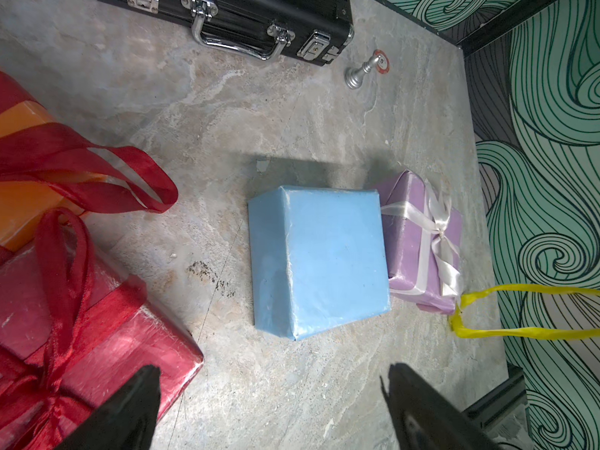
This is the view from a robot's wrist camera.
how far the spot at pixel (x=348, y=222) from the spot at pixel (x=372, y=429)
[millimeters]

287mm.

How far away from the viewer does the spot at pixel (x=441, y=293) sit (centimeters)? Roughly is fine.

34cm.

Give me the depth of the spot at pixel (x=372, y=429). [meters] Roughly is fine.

0.36m.

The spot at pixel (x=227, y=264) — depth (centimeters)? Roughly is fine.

27cm.

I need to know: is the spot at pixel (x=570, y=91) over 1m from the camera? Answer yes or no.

No.

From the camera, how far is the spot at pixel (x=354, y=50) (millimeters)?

441mm.

